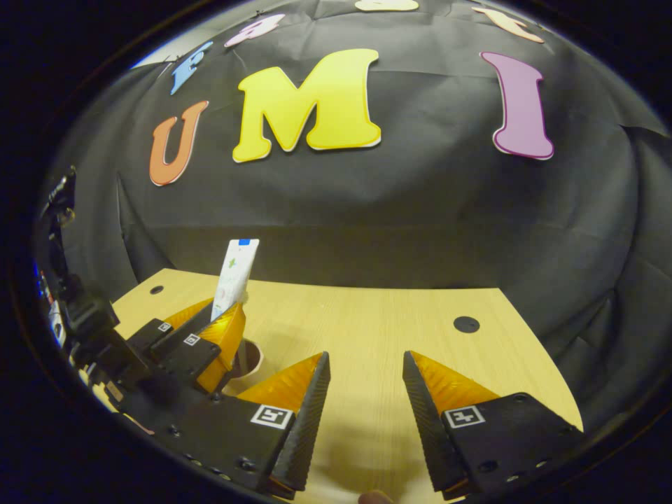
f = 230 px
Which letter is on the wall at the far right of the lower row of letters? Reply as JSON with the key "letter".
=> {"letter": "I"}
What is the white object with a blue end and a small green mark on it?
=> It is a white tube, like a toothpaste tube.
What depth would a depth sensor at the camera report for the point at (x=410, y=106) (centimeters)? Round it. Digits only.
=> 33
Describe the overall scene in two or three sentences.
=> A fisheye view shows a light wooden table in front of a black cloth backdrop decorated with large colourful letters. Black and orange gripper fingers reach in from the bottom of the picture, and a second similar gripper on the left is by a white tube. Round black discs can be seen on the tabletop.
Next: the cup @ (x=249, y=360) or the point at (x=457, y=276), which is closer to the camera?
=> cup @ (x=249, y=360)
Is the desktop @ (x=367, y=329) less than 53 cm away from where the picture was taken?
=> yes
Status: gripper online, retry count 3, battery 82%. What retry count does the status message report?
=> The reported retry count is 3.
